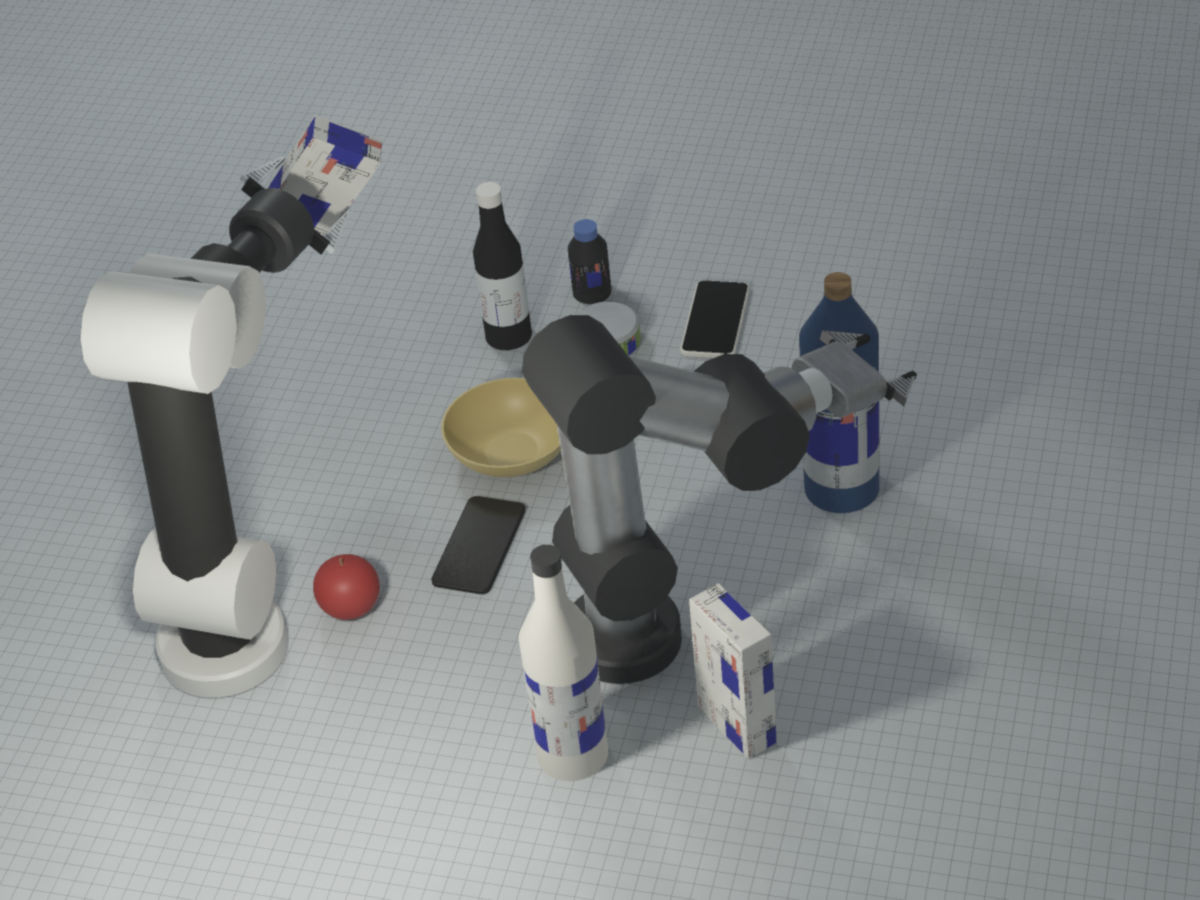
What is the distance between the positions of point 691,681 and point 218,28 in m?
1.517

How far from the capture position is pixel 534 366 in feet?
8.032

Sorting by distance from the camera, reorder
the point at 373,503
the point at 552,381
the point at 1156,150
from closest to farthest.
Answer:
the point at 552,381, the point at 373,503, the point at 1156,150

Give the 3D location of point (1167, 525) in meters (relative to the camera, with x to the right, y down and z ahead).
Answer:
(0.643, 0.086, 2.784)

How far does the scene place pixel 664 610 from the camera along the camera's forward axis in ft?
8.869

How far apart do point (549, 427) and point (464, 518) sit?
0.570 ft

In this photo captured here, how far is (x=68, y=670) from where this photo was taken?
275.9 centimetres

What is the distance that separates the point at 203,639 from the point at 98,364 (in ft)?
1.222

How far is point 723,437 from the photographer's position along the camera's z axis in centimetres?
245.0

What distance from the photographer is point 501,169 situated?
3382mm

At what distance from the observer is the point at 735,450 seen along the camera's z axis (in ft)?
8.021

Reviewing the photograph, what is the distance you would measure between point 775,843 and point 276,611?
635 mm

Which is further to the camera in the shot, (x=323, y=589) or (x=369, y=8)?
(x=369, y=8)

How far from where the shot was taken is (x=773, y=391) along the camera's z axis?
2.476 m

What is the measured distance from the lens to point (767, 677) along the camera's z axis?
2520 millimetres

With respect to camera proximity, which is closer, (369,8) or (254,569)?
(254,569)

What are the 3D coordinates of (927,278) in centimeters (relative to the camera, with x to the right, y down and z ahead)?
(41.8, -21.9, 313.7)

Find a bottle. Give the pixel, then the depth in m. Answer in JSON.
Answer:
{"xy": [562, 676], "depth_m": 2.471}
